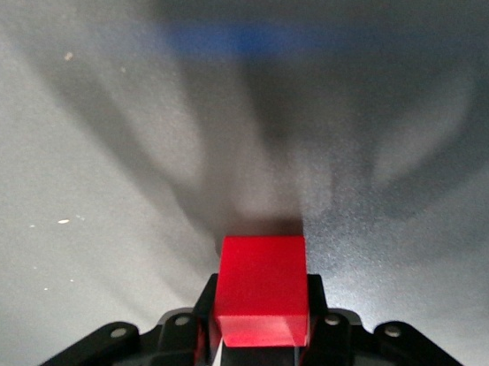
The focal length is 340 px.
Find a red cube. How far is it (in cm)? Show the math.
Position in the image: (262, 292)
Edge pixels: (261, 236), (261, 346)
Span in pixels = 346 - 236 = 110 px
True span: about 4.4 cm
Depth = focal length * true span / span in pixels = 340 * 4.4 / 110 = 13.6 cm
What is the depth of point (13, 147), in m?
0.105
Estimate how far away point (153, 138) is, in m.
0.102
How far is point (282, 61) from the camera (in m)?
0.085
